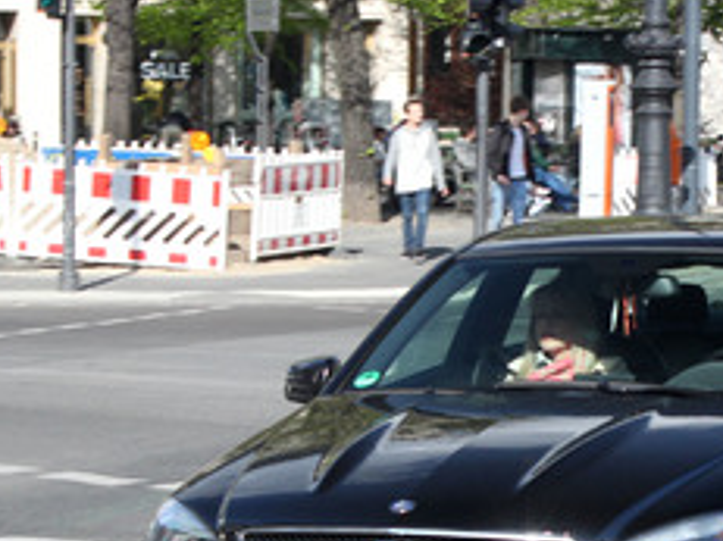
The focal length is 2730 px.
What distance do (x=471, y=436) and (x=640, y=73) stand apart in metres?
18.9

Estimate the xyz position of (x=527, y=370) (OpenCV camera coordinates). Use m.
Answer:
(0.48, 0.29, 7.82)

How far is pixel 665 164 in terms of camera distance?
1029 inches

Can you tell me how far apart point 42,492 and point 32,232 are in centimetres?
1779

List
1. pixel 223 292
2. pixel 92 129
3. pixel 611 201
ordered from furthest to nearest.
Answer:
pixel 92 129
pixel 611 201
pixel 223 292

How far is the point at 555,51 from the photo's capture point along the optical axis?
159 feet

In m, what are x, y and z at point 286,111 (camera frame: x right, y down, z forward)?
(-1.77, -3.79, 65.45)

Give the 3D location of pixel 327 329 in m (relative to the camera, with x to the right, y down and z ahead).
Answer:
(-0.29, 0.50, 22.79)

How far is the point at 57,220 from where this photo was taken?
3051cm

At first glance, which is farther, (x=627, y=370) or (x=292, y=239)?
(x=292, y=239)

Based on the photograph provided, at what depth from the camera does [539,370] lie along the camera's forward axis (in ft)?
25.6

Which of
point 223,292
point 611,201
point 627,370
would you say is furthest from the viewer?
point 611,201

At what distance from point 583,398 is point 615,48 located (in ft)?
133

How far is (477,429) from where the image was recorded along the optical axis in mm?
7121

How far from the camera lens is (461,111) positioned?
222 ft

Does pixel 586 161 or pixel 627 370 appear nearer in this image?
pixel 627 370

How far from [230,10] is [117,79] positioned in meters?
17.4

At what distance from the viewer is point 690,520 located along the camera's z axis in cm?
649

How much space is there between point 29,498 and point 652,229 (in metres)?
5.46

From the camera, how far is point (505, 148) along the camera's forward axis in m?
33.0

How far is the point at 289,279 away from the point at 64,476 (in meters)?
15.1

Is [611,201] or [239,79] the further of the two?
[239,79]

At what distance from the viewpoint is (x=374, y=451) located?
701 cm
